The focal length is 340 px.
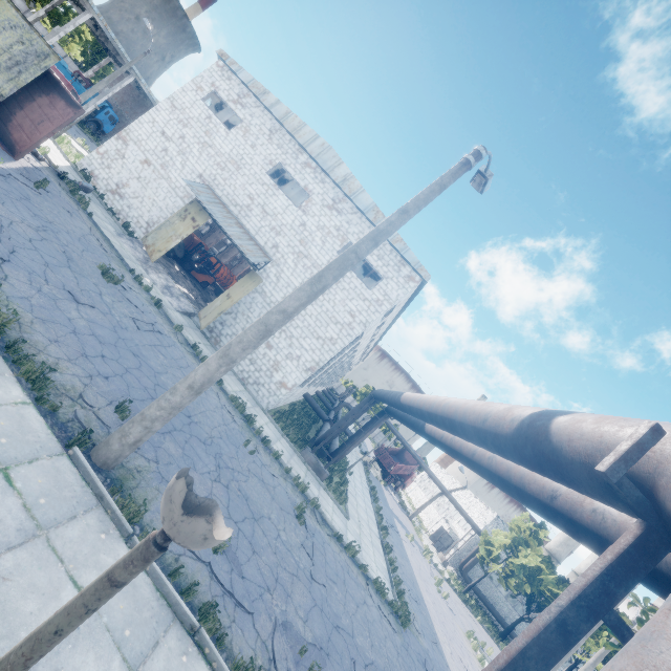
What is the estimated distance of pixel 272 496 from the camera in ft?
35.2

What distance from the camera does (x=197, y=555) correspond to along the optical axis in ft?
19.8

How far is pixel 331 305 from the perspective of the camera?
18.3 metres

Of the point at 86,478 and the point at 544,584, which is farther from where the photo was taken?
the point at 544,584

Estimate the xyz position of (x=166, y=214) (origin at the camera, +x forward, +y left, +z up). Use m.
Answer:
(19.36, 9.77, 6.99)

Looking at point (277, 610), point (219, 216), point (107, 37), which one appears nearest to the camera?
point (277, 610)

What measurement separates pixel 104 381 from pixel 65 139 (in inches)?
937

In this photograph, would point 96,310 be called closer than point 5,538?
No

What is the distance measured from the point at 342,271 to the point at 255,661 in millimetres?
6747

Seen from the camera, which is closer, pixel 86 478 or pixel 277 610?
pixel 86 478

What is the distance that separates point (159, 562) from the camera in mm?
5324

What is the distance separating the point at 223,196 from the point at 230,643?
1971cm

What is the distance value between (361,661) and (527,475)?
782 cm

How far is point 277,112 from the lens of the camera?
19.8 meters

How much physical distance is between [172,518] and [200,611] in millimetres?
5707

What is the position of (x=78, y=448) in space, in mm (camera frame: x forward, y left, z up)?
(5340, 4097, -1794)

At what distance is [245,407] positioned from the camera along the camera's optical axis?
15.1m

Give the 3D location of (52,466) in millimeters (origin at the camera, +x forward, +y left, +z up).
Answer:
(4926, 4148, -1916)

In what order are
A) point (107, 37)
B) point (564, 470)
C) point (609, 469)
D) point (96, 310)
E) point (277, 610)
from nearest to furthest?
point (609, 469)
point (564, 470)
point (277, 610)
point (96, 310)
point (107, 37)

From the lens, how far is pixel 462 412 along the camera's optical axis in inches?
173

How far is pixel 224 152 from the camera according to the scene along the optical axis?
781 inches

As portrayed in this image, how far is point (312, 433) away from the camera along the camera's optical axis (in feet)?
81.1

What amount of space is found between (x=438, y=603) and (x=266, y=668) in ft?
64.6
